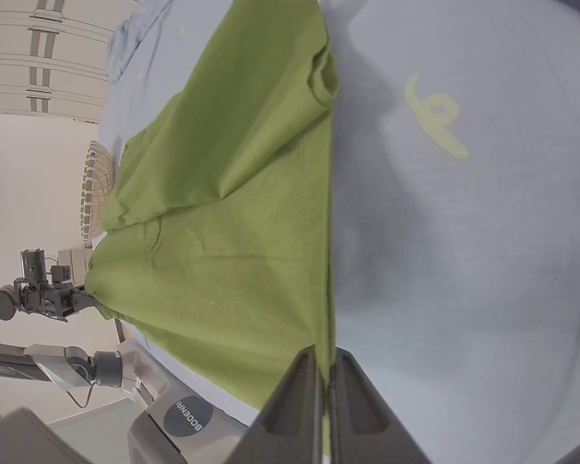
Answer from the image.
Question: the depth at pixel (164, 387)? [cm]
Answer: 30.5 cm

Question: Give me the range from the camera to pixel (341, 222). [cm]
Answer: 11.5 cm

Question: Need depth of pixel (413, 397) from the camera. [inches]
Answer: 3.5 in

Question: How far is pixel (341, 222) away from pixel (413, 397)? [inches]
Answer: 4.2 in

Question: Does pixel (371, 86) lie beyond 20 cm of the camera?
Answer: no

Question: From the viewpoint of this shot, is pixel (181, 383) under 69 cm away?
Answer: yes

